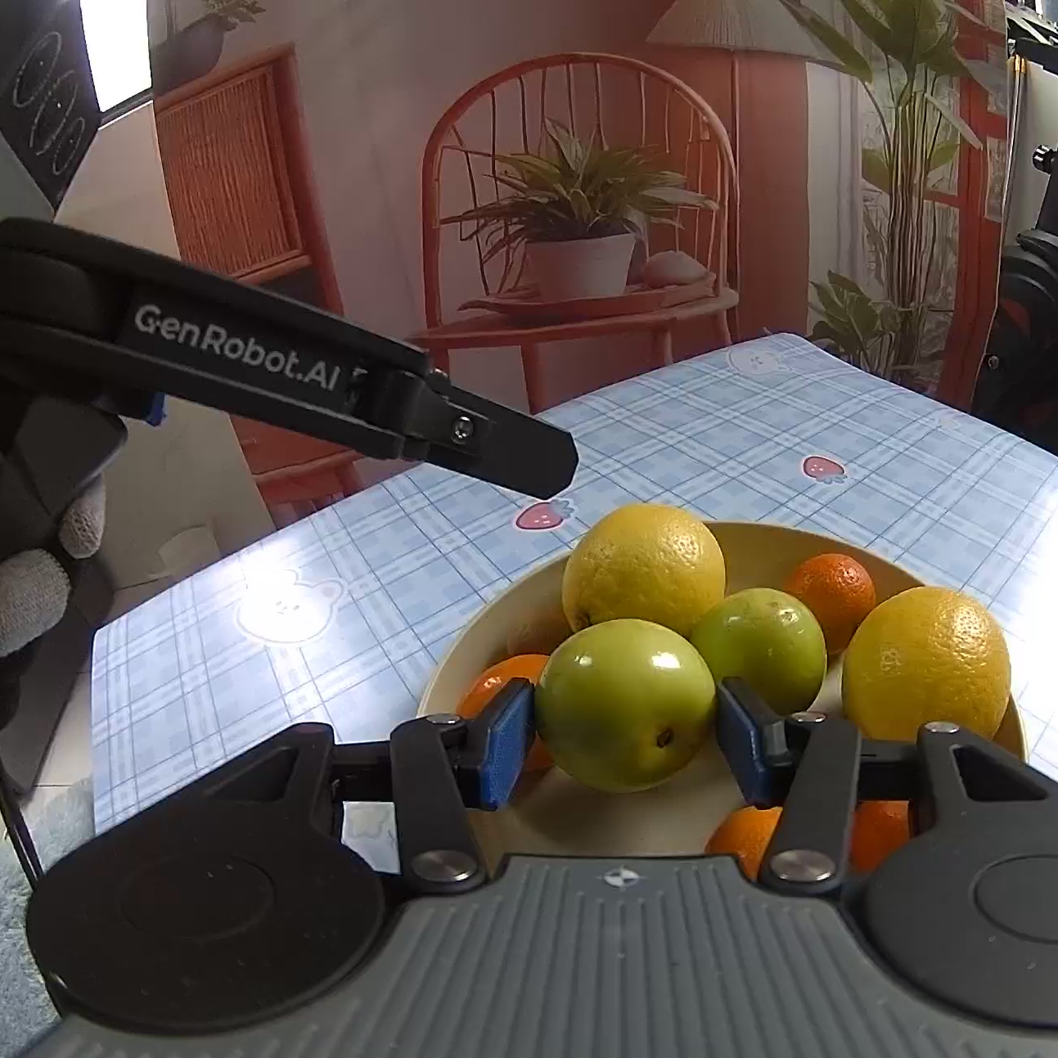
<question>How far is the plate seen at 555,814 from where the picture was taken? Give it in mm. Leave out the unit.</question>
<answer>178</answer>
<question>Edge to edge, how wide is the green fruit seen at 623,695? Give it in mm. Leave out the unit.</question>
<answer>38</answer>
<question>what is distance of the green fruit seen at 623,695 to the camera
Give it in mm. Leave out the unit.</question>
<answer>119</answer>
